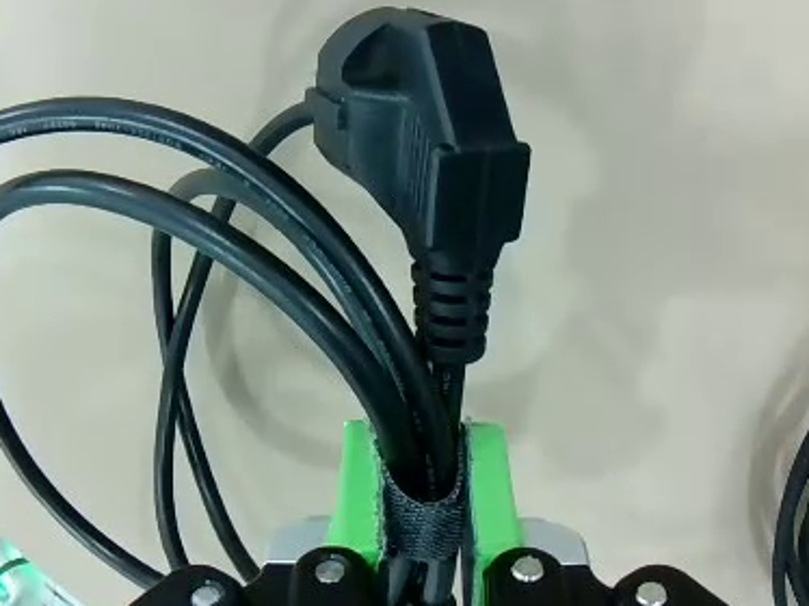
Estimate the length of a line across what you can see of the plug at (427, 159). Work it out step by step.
True span: about 5.8 cm
Opposite edges: (372, 12), (488, 322)
Span in the image = sqrt((488 - 372)^2 + (322 - 12)^2) = 331 px
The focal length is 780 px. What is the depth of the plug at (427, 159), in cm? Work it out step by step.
Distance = focal length * true span / span in the image = 780 * 5.8 / 331 = 13.7 cm
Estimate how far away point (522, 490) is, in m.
0.242
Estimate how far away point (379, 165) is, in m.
0.136
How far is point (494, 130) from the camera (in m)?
0.120
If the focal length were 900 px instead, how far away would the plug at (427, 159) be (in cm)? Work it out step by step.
Distance = focal length * true span / span in the image = 900 * 5.8 / 331 = 15.8 cm
